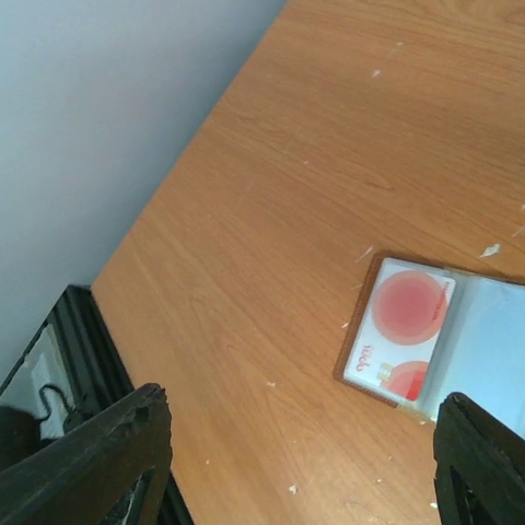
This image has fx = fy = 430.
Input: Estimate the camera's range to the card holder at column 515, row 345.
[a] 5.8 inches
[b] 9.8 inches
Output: b
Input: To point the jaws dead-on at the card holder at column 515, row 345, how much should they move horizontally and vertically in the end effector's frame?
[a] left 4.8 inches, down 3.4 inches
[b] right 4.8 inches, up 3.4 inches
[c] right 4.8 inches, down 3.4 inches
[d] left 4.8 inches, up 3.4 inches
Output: c
